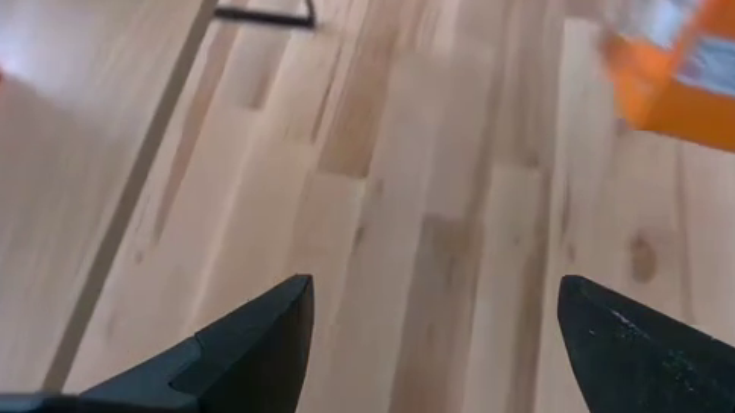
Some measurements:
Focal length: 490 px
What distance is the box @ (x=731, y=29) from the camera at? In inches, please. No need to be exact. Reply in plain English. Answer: From the viewpoint of this photo, the box @ (x=731, y=29) is 5 in away.
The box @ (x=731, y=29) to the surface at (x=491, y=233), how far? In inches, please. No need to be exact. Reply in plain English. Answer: The segment joining the box @ (x=731, y=29) and the surface at (x=491, y=233) has a length of 9 in.
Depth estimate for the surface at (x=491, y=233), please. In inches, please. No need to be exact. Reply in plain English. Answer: From where the picture was taken, the surface at (x=491, y=233) is about 13 in away.
